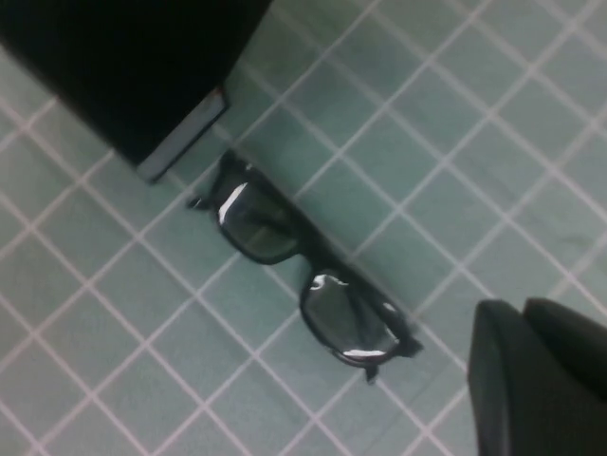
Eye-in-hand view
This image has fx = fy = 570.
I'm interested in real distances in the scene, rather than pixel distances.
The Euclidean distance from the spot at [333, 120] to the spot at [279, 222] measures 3.0 inches.
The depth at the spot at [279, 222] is 13.9 inches.
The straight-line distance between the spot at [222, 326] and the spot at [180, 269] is 1.7 inches.
